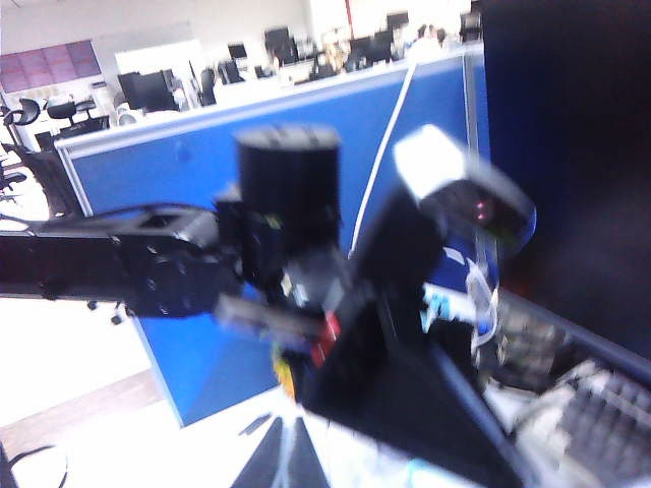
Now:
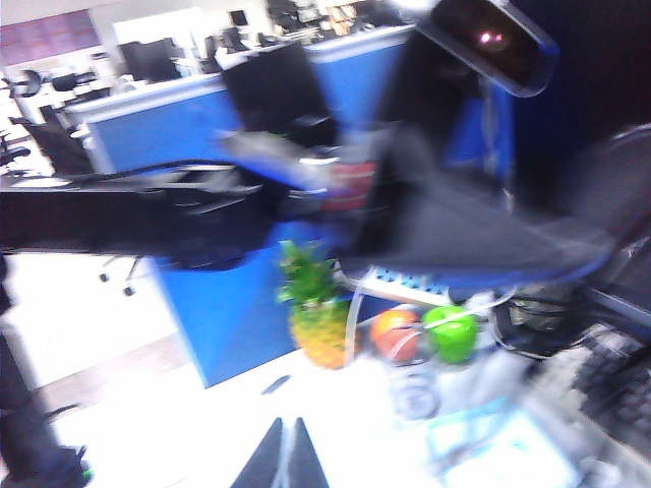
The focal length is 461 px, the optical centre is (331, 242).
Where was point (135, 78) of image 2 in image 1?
[133, 108]
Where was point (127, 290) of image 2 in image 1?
[115, 319]
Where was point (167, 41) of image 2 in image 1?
[166, 72]
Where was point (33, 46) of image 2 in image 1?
[33, 74]
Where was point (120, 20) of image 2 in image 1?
[122, 51]
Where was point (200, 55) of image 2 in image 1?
[199, 87]
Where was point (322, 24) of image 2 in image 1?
[319, 59]
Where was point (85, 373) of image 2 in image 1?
[69, 405]
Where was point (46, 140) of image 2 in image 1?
[39, 168]
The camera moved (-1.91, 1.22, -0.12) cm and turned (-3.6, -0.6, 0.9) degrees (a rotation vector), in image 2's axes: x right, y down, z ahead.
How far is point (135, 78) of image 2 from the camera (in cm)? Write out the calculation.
Same point in image 1: (133, 108)
Lens distortion: small
Without the rotation = (133, 108) rotated by (3.6, 0.6, -0.9) degrees = (132, 80)
Disparity in x = 132 - 135 = -3 px, too small to triangulate
Depth by eye: about 427.6 cm
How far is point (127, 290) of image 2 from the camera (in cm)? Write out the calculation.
Same point in image 1: (115, 319)
Lens distortion: small
Without the rotation = (115, 319) rotated by (3.6, 0.6, -0.9) degrees = (124, 292)
Disparity in x = 124 - 127 = -3 px, too small to triangulate
Depth by eye: about 302.0 cm
